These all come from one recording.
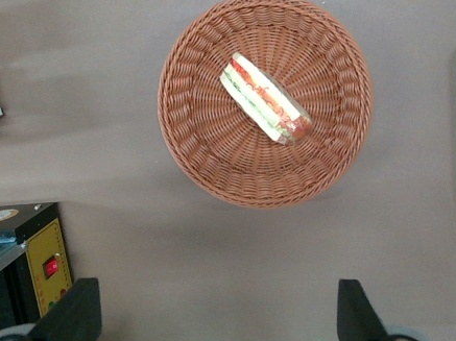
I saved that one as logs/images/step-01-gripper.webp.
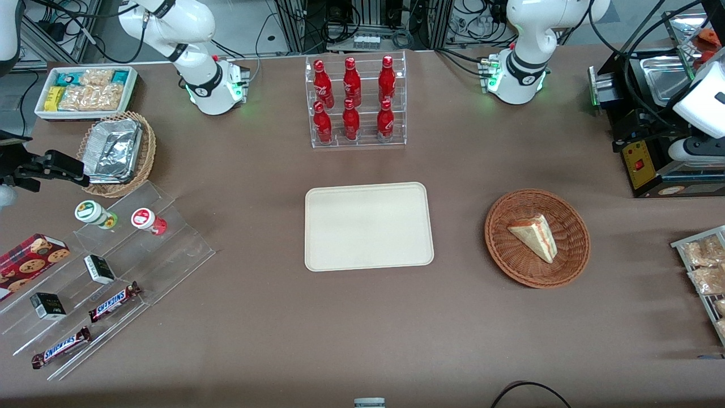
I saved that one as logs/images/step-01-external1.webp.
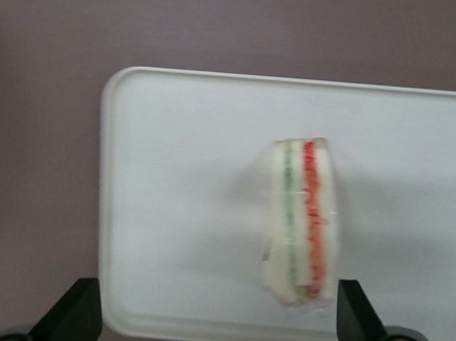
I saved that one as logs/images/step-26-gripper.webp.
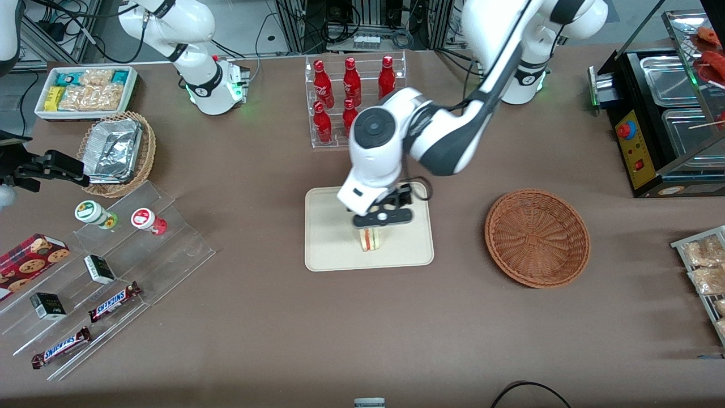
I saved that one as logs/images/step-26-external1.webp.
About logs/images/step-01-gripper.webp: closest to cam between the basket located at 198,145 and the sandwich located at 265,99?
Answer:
sandwich
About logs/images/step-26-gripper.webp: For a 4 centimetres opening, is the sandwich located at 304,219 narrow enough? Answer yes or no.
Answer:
no
